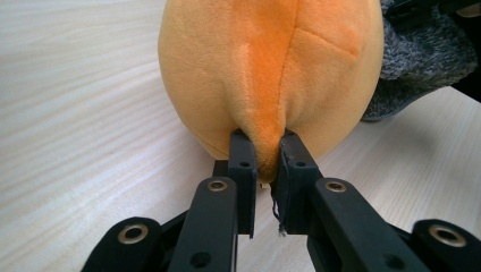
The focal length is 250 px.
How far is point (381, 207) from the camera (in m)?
0.16
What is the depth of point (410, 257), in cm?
4.6
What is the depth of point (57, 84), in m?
0.18
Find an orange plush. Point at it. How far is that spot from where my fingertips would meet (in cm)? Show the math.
Where the fingertips would meet: pixel (261, 152), depth ≈ 11.4 cm
Orange plush: pixel (271, 62), depth ≈ 8.0 cm
Forward = object depth - fingertip depth = 8.0 - 11.4 = -3.4 cm
Right of the fingertips ≈ 0.1 cm
Down from the fingertips ≈ -3.1 cm
Straight-line distance = √(forward² + right² + down²) = √((-3.4)² + 0.1² + (-3.1)²) = 4.6 cm
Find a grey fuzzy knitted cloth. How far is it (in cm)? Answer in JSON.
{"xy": [430, 59], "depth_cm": 14.1}
